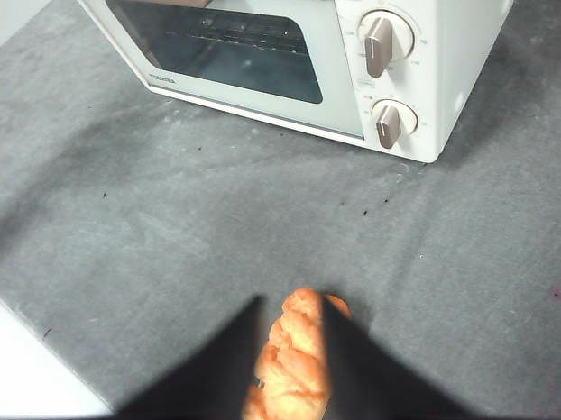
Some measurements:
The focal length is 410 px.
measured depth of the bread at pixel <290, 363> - 28.6 centimetres
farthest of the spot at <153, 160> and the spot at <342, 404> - the spot at <153, 160>
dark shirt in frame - no
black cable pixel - black cable not visible
